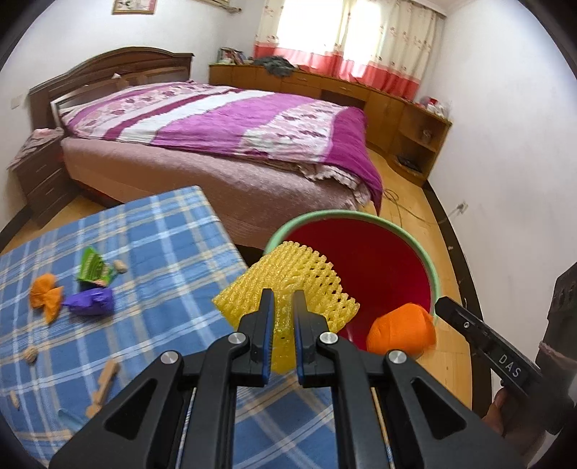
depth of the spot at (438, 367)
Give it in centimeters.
69.1
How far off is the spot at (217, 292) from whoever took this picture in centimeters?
24.2
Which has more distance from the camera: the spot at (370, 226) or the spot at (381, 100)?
spot at (381, 100)
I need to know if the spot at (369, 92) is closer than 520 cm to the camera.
Yes.
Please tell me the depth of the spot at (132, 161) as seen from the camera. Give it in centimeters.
72.0
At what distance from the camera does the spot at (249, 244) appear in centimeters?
77.6
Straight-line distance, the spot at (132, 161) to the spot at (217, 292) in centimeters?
82.7
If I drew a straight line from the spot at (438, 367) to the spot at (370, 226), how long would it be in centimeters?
88.4
